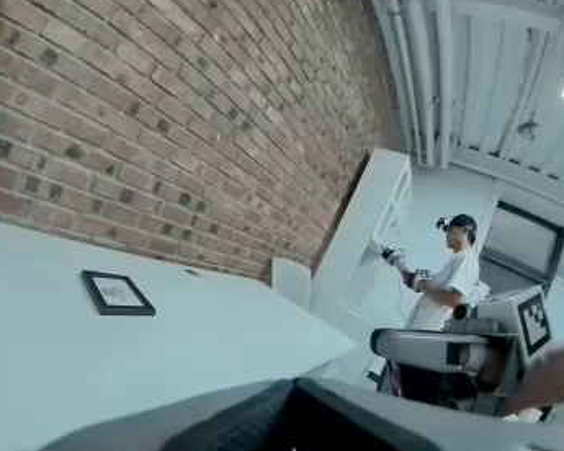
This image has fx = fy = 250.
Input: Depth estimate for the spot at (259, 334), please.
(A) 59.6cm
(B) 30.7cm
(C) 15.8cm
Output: (A)
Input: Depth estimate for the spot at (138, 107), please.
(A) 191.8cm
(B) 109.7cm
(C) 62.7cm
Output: (C)
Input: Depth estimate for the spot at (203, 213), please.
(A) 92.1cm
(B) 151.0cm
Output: (A)
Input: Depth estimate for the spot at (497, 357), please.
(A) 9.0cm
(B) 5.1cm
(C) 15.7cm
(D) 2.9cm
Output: (C)
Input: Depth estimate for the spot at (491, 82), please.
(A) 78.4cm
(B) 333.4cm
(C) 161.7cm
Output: (C)
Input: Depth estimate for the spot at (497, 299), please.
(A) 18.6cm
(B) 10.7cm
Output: (A)
